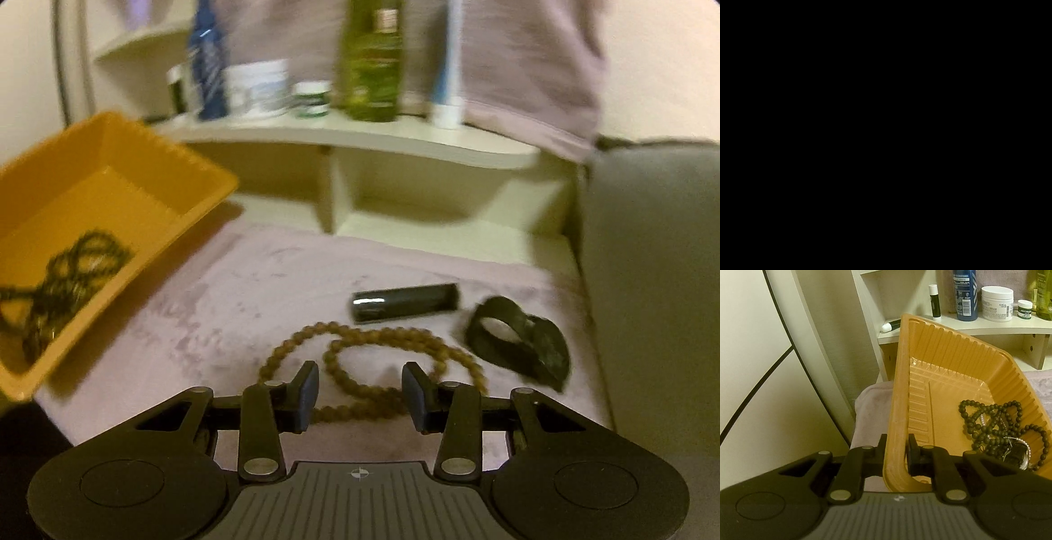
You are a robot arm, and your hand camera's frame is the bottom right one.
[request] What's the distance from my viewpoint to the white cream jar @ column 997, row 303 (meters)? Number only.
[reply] 0.270
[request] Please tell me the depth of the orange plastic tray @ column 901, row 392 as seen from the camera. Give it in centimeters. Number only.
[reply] 14.5
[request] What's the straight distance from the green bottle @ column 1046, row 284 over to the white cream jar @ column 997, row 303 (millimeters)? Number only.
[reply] 129
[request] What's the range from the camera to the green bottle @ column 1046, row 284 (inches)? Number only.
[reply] 8.8
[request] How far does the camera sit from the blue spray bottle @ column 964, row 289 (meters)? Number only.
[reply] 0.273
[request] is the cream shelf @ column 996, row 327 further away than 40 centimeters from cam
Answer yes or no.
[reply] No.
